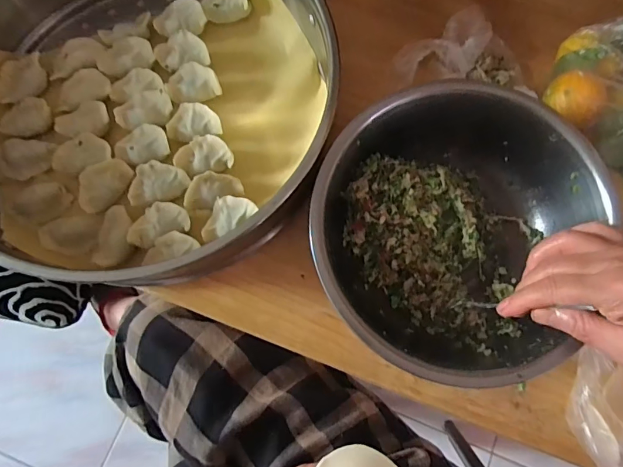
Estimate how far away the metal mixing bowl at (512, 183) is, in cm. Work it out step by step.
Edges: (308, 226), (622, 226)
Actual size ≈ 25.6 cm
Apparent size = 622 - 308 = 314 px
Focal length ≈ 420 px
Depth = focal length × actual size / apparent size = 420 × 25.6 / 314 = 34.2 cm
